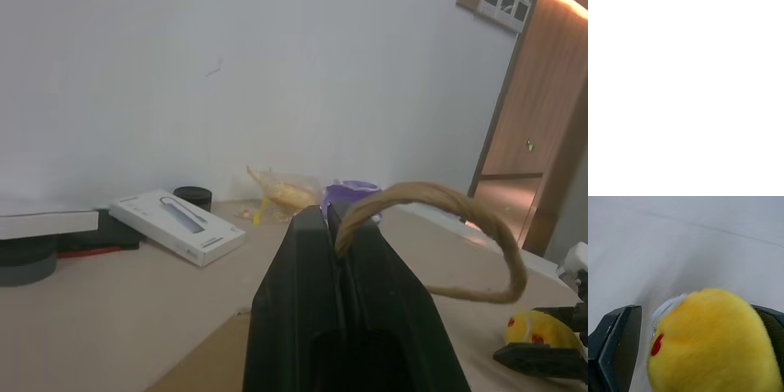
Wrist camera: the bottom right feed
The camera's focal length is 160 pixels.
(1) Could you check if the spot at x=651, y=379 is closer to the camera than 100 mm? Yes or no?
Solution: Yes.
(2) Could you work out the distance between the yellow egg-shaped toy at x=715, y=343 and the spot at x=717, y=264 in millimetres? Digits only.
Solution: 95
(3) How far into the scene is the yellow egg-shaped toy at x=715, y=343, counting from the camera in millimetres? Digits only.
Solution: 63
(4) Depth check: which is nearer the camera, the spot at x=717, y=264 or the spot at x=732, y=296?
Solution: spot at x=732, y=296
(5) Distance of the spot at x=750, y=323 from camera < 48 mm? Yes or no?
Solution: No.
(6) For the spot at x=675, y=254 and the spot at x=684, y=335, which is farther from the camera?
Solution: spot at x=675, y=254
